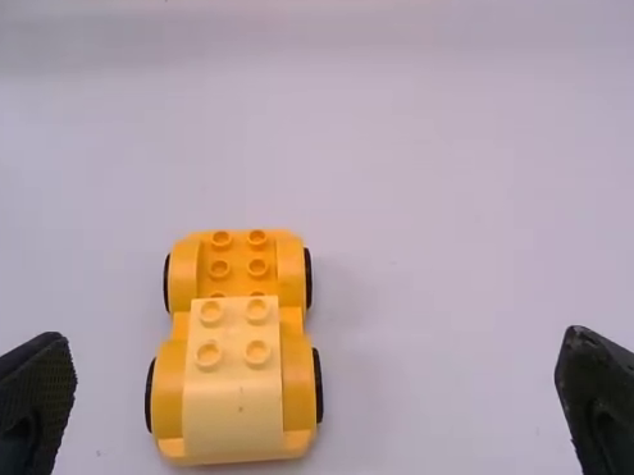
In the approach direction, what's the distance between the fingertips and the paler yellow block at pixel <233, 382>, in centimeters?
4.7 centimeters
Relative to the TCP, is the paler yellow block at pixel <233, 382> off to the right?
No
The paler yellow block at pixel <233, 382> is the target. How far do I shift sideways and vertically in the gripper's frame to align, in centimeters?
2.6 centimeters to the left, 6.0 centimeters down
